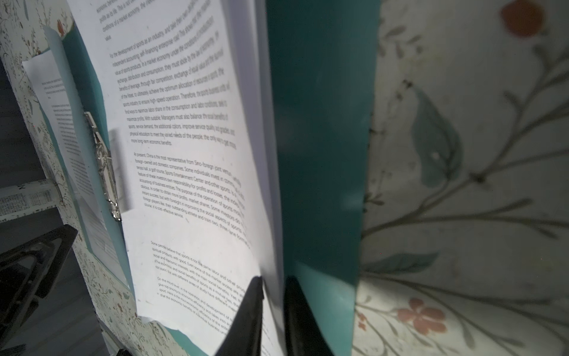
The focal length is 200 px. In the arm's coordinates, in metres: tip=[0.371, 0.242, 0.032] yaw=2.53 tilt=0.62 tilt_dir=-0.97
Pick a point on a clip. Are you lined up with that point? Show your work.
Clip: at (103, 156)
Spot straight below the gripper: (272, 287)
Offset right in the picture ≈ -0.191 m
Offset up in the picture ≈ 0.039 m
Picture right, in the arm's axes = (cos(yaw), sin(yaw)) = (cos(2.53), sin(2.53)) = (-0.819, 0.574)
Picture up, in the arm's axes = (-sin(yaw), cos(yaw)) = (-0.574, -0.819)
Move = offset right · picture right + offset up · picture up = -0.191 · (-0.819, 0.574) + 0.039 · (-0.574, -0.819) = (0.134, -0.142) m
New position = tip + move = (0.371, 0.242) + (0.134, -0.142) = (0.505, 0.100) m
Length of the move = √(0.134² + (-0.142)²) = 0.195 m
Lined up (within 0.02 m)? 0.195 ≥ 0.02, so no
